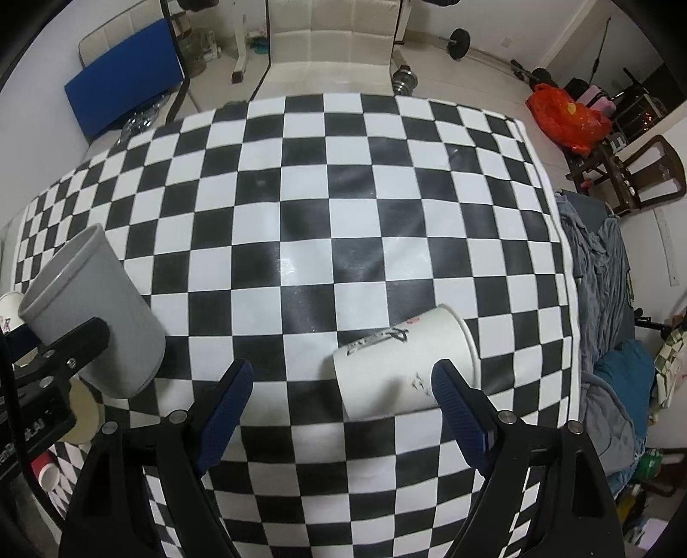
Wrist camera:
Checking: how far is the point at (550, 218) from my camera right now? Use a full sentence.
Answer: The point at (550, 218) has a depth from the camera of 25.9 cm.
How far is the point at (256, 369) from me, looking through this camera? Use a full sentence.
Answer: The point at (256, 369) has a depth from the camera of 20.8 cm.
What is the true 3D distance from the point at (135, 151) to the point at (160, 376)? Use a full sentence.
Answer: Going straight from the point at (135, 151) to the point at (160, 376) covers 27.9 cm.
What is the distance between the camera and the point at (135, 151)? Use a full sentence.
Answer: Relative to the camera, the point at (135, 151) sits at a depth of 22.9 cm.
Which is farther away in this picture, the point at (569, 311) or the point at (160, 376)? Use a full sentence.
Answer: Ranking the point at (569, 311) and the point at (160, 376) by depth, the farther comes out as the point at (569, 311).
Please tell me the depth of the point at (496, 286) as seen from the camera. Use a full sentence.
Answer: Along the camera's viewing axis, the point at (496, 286) is 23.7 cm out.
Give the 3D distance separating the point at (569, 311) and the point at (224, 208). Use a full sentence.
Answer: The segment joining the point at (569, 311) and the point at (224, 208) has a length of 41.1 cm.
